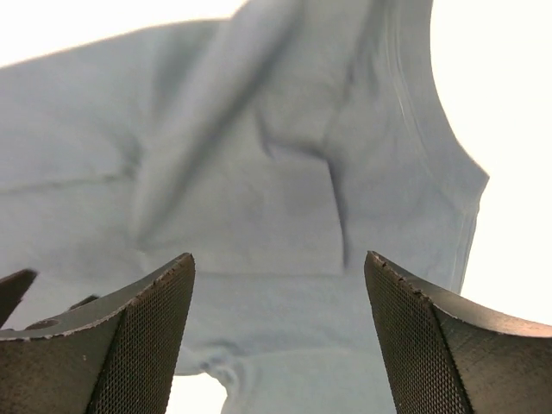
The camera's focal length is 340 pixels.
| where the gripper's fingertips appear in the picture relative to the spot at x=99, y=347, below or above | above |
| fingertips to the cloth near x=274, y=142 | 14.6 centimeters |
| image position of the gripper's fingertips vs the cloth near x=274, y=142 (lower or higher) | lower |
